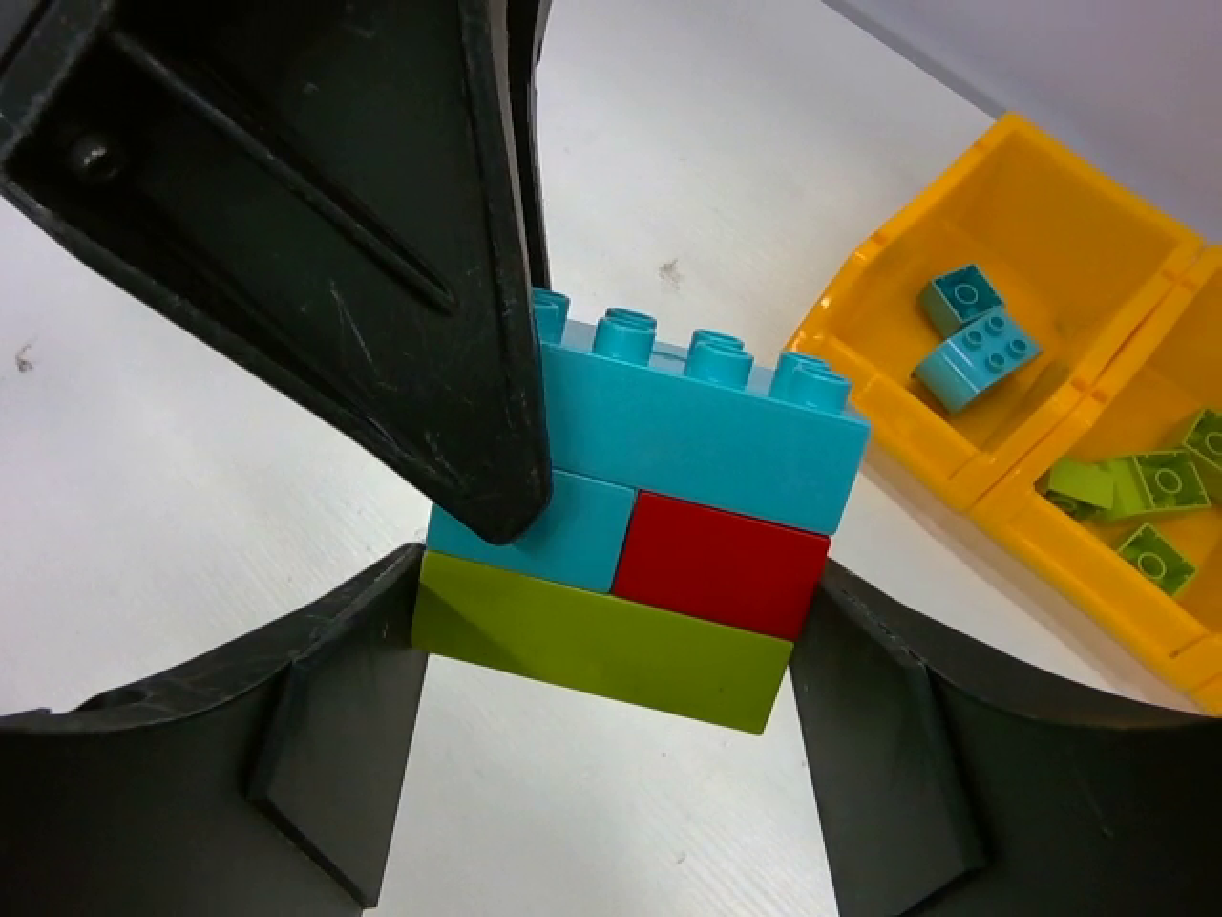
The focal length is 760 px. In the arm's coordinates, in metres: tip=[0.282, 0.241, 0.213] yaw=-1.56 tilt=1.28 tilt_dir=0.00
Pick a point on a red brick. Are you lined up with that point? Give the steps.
Red brick: pixel (722, 560)
Going straight down, the gripper lands at: (604, 560)
Offset right in the image: about 0.017 m
Offset up in the image: about -0.008 m
Image right, in the arm's axes = (cos(yaw), sin(yaw)) = (cos(-1.56), sin(-1.56)) = (0.011, -1.000)
Image up, in the arm's axes = (-sin(yaw), cos(yaw)) = (1.000, 0.011)
Move = offset right * image right + offset up * image up = 0.017 * (0.011, -1.000) + (-0.008) * (1.000, 0.011) = (-0.008, -0.017) m
Goal = tip + move = (0.282, 0.241) + (-0.008, -0.017) = (0.274, 0.224) m
Length of the move = sqrt((-0.008)^2 + (-0.017)^2) = 0.019 m
Lined up (within 0.02 m)? 0.019 < 0.02, so yes
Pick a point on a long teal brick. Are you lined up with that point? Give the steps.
Long teal brick: pixel (707, 430)
Going straight down, the gripper lands at: (604, 560)
Offset right in the image: about 0.013 m
Offset up in the image: about 0.009 m
Image right, in the arm's axes = (cos(yaw), sin(yaw)) = (cos(-1.56), sin(-1.56)) = (0.011, -1.000)
Image up, in the arm's axes = (-sin(yaw), cos(yaw)) = (1.000, 0.011)
Move = offset right * image right + offset up * image up = 0.013 * (0.011, -1.000) + 0.009 * (1.000, 0.011) = (0.009, -0.013) m
Goal = tip + move = (0.282, 0.241) + (0.009, -0.013) = (0.291, 0.228) m
Length of the move = sqrt(0.009^2 + (-0.013)^2) = 0.016 m
Lined up (within 0.02 m)? 0.016 < 0.02, so yes
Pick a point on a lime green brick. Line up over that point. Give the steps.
Lime green brick: pixel (602, 646)
Going straight down, the gripper lands at: (604, 560)
Offset right in the image: about -0.001 m
Offset up in the image: about -0.020 m
Image right, in the arm's axes = (cos(yaw), sin(yaw)) = (cos(-1.56), sin(-1.56)) = (0.011, -1.000)
Image up, in the arm's axes = (-sin(yaw), cos(yaw)) = (1.000, 0.011)
Move = offset right * image right + offset up * image up = -0.001 * (0.011, -1.000) + (-0.020) * (1.000, 0.011) = (-0.020, 0.001) m
Goal = tip + move = (0.282, 0.241) + (-0.020, 0.001) = (0.262, 0.242) m
Length of the move = sqrt((-0.020)^2 + 0.001^2) = 0.02002 m
Lined up to begin with (within 0.02 m)? 0.02002 >= 0.02, so no
